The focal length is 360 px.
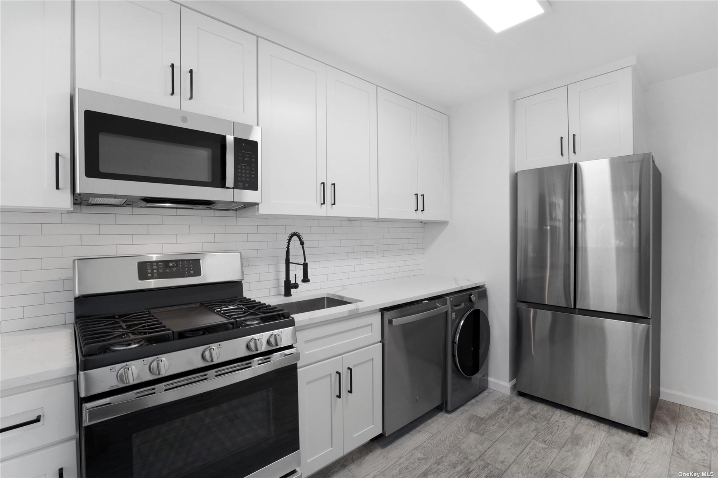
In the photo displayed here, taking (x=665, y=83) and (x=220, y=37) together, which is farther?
(x=665, y=83)

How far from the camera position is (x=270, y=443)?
5.24 feet

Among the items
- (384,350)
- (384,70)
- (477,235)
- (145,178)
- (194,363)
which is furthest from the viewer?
(477,235)

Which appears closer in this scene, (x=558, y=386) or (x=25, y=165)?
(x=25, y=165)

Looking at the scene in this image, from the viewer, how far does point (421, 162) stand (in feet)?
10.1

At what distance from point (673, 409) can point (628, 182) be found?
1.80 metres

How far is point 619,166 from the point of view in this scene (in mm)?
2377

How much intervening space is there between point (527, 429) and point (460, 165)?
7.09 ft

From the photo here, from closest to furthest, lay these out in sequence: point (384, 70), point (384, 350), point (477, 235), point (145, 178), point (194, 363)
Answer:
point (194, 363) < point (145, 178) < point (384, 350) < point (384, 70) < point (477, 235)

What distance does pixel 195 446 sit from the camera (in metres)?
1.36

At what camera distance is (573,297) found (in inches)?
101

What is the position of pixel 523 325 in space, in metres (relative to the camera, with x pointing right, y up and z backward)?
(1.31, -0.69, -2.85)

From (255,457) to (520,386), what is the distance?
7.25ft

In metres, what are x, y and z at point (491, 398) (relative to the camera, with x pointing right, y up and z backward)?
(1.07, -1.29, -2.90)

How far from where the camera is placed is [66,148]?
144 centimetres

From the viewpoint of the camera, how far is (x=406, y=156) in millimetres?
2924

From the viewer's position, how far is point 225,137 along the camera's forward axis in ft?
5.95

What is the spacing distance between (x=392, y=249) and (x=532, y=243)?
3.80ft

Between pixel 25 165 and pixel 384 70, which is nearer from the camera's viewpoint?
pixel 25 165

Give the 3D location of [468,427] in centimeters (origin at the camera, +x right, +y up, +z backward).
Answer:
(75, -130, -246)

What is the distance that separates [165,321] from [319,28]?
5.79 feet

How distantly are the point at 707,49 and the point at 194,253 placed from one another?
3.47 metres

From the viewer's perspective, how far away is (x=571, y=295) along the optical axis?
257 cm
